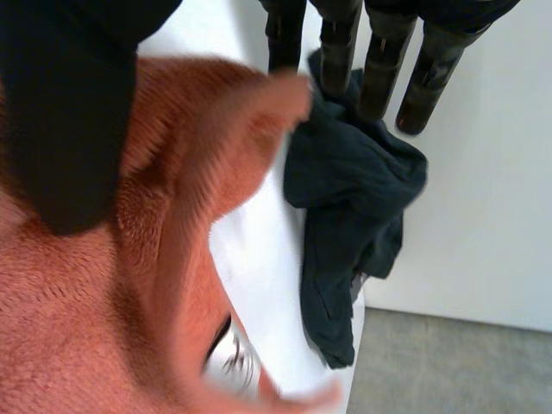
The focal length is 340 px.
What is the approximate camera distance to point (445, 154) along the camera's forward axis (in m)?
0.550

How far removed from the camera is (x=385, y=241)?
0.595m

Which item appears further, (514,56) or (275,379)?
(514,56)

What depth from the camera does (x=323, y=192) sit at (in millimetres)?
331

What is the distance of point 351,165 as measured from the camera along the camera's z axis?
1.045ft

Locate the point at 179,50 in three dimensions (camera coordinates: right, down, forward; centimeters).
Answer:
(-5.0, -8.2, 18.1)

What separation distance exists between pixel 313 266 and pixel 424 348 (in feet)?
1.663

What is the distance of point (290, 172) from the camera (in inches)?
12.98

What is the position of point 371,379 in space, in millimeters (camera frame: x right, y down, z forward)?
(200, 357, 685)

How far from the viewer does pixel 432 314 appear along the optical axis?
2.496 ft

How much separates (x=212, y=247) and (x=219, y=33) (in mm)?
138

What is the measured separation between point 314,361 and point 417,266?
1.217 ft

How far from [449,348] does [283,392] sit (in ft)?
1.709

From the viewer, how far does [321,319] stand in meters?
0.380

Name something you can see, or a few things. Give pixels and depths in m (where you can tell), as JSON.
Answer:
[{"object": "dark garment", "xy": [345, 216], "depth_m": 0.350}, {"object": "towel", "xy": [87, 328]}]

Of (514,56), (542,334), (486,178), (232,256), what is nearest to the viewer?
(232,256)

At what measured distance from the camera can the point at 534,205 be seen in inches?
21.51

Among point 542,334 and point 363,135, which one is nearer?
point 363,135
